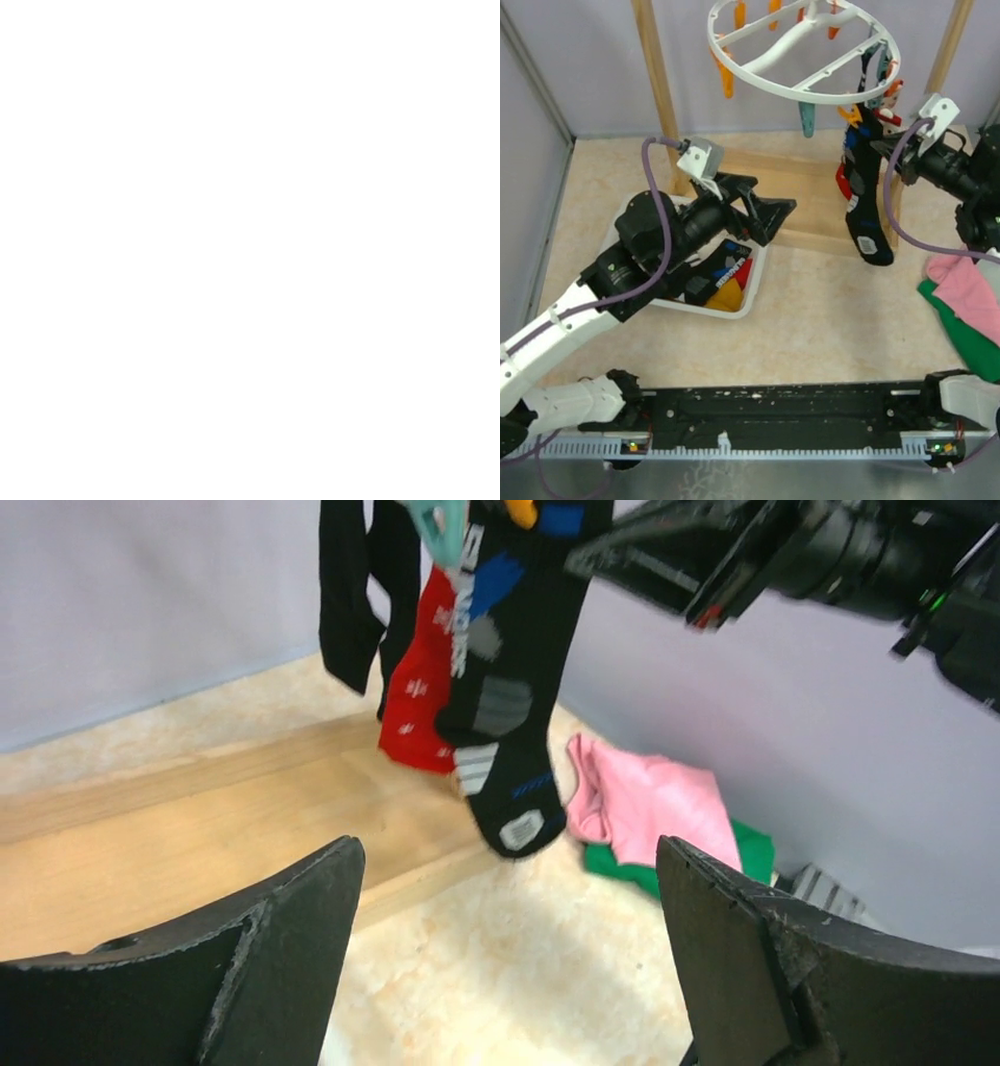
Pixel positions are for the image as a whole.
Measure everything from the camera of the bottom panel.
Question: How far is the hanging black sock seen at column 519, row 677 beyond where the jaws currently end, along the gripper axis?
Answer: ~0.201 metres

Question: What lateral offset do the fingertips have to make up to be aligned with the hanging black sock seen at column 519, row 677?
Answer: right 0.008 metres

